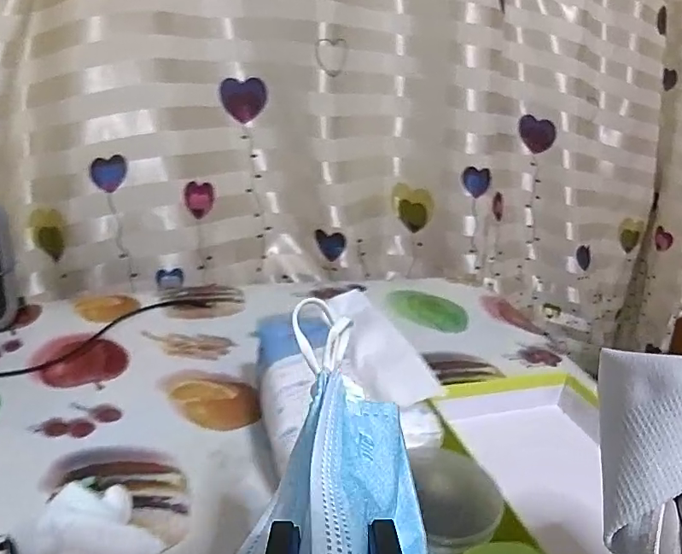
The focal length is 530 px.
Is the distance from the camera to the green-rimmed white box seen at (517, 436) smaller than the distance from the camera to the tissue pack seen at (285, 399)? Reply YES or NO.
NO
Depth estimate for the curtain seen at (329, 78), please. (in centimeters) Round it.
65 centimeters
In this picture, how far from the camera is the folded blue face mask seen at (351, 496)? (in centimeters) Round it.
12 centimeters
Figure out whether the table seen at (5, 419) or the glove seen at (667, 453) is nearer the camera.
the glove
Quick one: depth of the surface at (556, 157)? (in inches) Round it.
32 inches
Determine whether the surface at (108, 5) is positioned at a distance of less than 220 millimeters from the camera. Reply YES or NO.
NO
